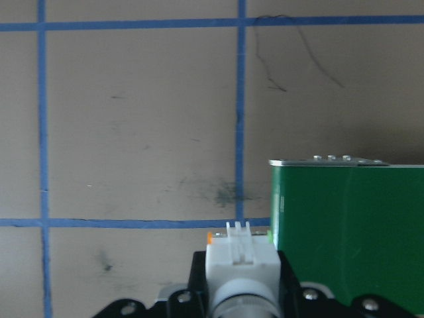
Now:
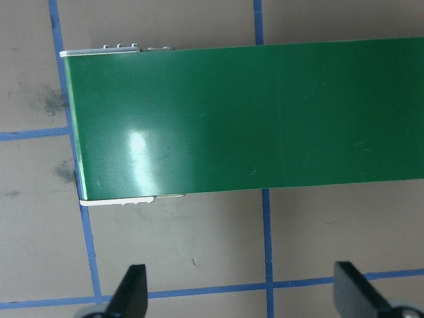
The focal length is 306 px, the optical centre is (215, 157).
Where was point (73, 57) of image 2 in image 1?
[290, 168]
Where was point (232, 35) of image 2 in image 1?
[415, 142]
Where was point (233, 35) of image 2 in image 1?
[416, 142]
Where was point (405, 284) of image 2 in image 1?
out of view
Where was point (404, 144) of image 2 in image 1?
out of view
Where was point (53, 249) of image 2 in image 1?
out of view
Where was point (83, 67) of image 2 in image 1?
[298, 178]
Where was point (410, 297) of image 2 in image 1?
out of view
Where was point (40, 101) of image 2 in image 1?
[211, 192]
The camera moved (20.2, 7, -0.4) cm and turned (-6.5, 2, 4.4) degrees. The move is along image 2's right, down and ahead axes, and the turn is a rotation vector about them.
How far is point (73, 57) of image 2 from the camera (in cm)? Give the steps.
Match in image 1: (290, 168)
Lens distortion: small
Corrected for the turn = (290, 168) rotated by (6.5, -2, -4.4) degrees = (278, 128)
Disparity in x = 278 - 73 = 205 px
Pixels from centre = 278 - 215 = 63 px
Depth = (focal length × move right - pixels from centre × move ahead) / disparity = (306 × 20.2 - 63 × (-0.4)) / 205 = (6181.2 - (-25.2)) / 205 = 6206.4 / 205 = 30.3 cm
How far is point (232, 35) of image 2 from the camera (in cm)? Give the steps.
Match in image 1: (415, 142)
Lens distortion: small
Corrected for the turn = (415, 142) rotated by (6.5, -2, -4.4) degrees = (400, 93)
Disparity in x = 400 - 232 = 168 px
Pixels from centre = 400 - 215 = 185 px
Depth = (focal length × move right - pixels from centre × move ahead) / disparity = (306 × 20.2 - 185 × (-0.4)) / 168 = (6181.2 - (-74)) / 168 = 6255.2 / 168 = 37.2 cm
